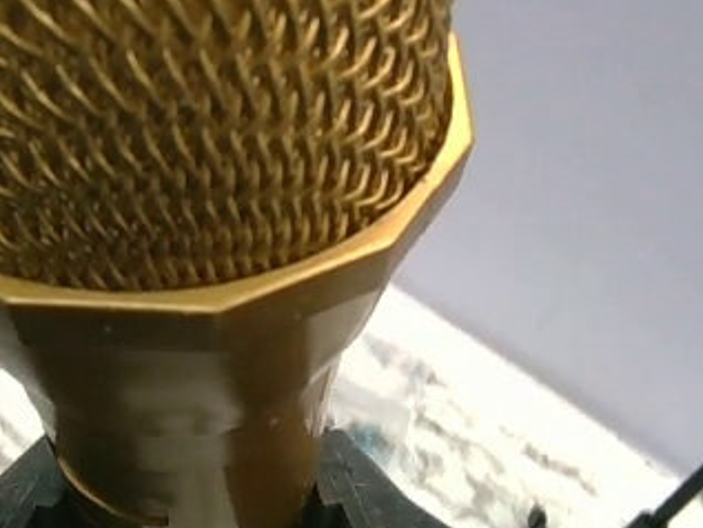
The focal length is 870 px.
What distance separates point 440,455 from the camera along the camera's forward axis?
720mm

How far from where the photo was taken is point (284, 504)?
11.1cm

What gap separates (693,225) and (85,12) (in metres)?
0.714

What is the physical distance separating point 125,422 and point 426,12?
48 mm

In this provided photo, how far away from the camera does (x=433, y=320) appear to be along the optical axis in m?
0.850

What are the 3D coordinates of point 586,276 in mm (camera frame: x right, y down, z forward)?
(198, 12, 776)

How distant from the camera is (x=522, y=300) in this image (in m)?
0.814

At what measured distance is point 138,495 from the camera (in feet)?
0.324

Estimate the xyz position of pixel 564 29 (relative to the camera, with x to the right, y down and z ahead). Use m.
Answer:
(0.158, -0.176, 0.701)

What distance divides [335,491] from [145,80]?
64 mm

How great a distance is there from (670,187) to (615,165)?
1.74 inches

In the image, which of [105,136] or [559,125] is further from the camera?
[559,125]

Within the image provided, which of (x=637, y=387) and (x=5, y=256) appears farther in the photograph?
(x=637, y=387)

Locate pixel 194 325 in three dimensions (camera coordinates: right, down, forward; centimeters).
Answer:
(-1.3, 0.5, 7.3)

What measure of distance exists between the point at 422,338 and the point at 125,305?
2.493ft

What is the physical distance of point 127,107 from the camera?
6.5cm

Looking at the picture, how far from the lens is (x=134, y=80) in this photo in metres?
0.064

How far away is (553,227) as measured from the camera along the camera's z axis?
0.772 meters

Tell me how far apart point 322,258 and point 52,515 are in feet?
0.172

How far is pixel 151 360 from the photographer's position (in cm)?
7.5

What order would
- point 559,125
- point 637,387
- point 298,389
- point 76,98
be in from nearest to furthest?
point 76,98, point 298,389, point 559,125, point 637,387

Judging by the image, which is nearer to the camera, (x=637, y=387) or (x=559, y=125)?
(x=559, y=125)

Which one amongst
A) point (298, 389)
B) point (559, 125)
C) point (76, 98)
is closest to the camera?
point (76, 98)
